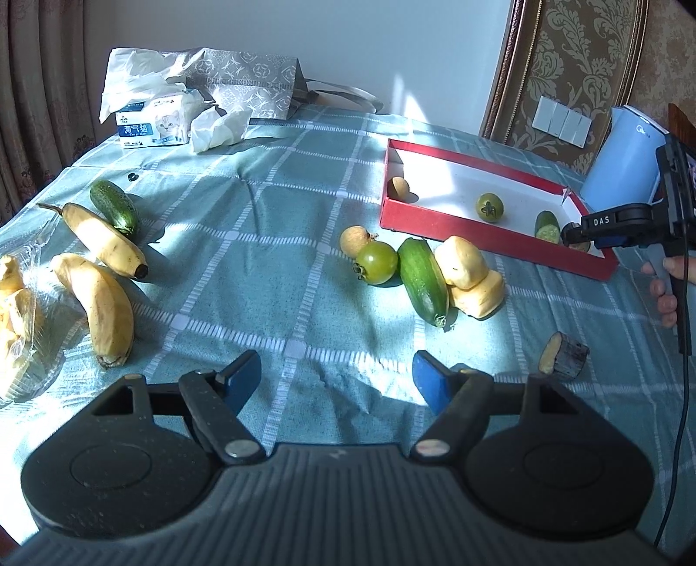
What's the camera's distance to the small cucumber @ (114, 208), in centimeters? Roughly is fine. 26 centimeters.
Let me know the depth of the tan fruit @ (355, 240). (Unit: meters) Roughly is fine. 0.27 meters.
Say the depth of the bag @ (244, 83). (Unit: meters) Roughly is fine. 0.48 meters.
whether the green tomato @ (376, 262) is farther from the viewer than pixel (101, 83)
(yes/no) No.
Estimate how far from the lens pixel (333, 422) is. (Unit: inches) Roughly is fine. 7 inches.
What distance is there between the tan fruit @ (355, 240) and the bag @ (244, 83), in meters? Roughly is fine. 0.41 meters.
